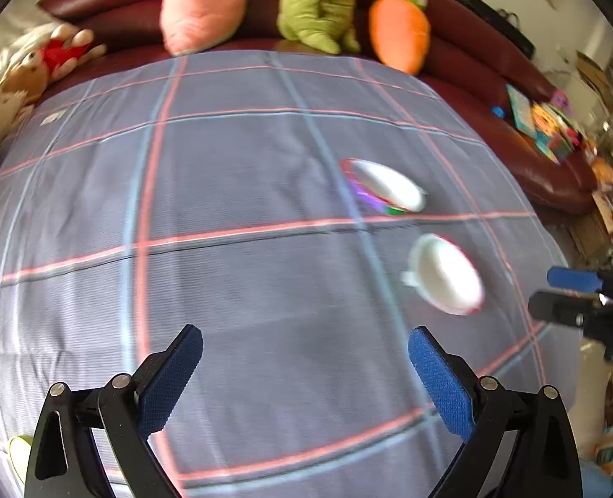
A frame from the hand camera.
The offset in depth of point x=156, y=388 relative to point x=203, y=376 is -0.059 metres.
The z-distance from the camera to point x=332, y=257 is 0.179 metres.
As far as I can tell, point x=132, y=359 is 0.114 metres from the camera.
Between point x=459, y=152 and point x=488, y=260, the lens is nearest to point x=488, y=260.
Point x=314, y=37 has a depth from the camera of 0.542 metres.
